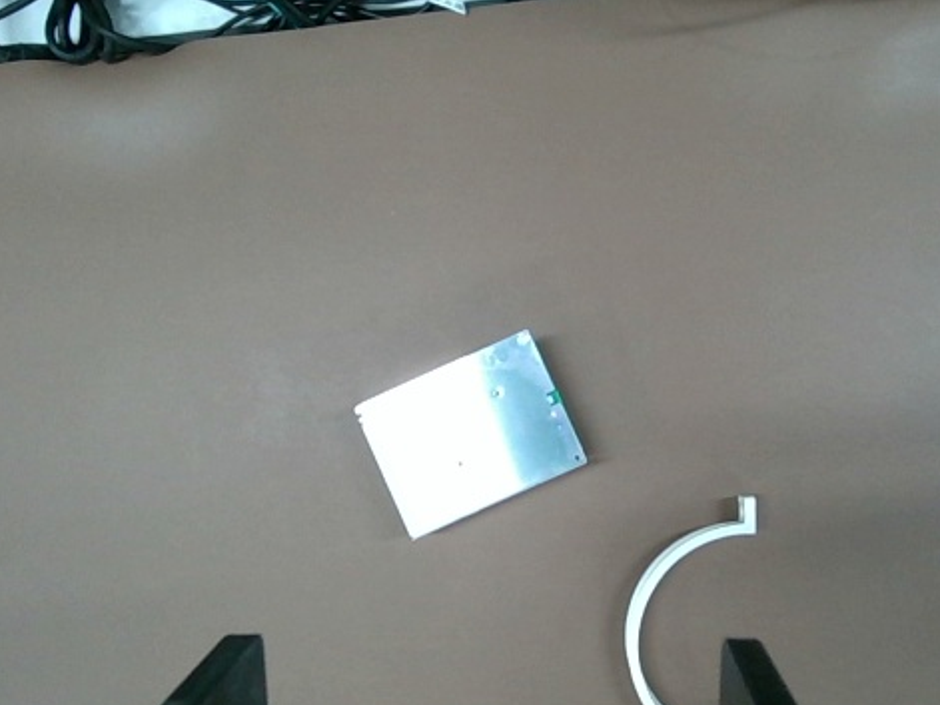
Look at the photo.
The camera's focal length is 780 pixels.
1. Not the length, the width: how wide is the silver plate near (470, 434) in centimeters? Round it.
~13 centimetres.
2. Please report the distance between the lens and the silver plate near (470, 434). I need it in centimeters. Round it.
~52 centimetres.
